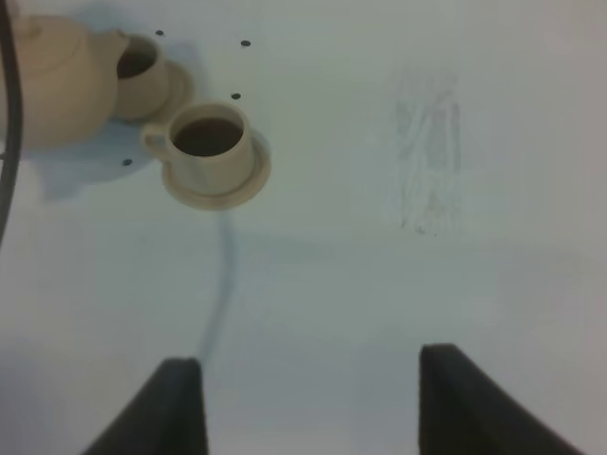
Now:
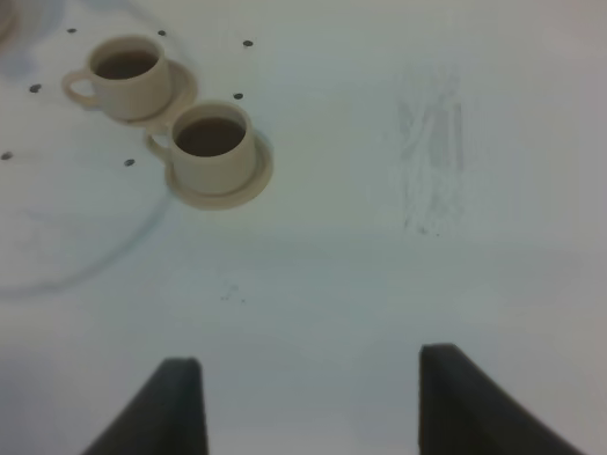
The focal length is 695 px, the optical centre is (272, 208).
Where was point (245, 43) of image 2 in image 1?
[242, 43]
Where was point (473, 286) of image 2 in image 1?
[469, 286]
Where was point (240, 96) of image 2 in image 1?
[237, 96]
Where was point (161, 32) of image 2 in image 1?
[159, 32]
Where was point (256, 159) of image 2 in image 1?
[254, 159]
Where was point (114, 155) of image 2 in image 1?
[112, 155]
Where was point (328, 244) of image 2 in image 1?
[325, 244]
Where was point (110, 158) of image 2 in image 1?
[108, 157]
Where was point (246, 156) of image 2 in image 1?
[243, 156]
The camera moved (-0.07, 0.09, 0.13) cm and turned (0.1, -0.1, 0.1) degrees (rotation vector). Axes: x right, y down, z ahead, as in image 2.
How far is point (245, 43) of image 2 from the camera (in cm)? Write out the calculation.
Match in image 1: (242, 43)
Lens distortion: small
Without the rotation = (242, 43) rotated by (-0.1, 0.1, -0.1) degrees = (243, 44)
Parallax in x = 243 - 245 = -2 px, too small to triangulate
Estimated depth ≈ 59.8 cm
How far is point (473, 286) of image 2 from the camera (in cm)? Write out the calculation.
Match in image 1: (469, 286)
Lens distortion: small
Without the rotation = (469, 286) rotated by (-0.1, 0.1, -0.1) degrees = (470, 287)
Parallax in x = 470 - 473 = -3 px, too small to triangulate
Estimated depth ≈ 42.6 cm
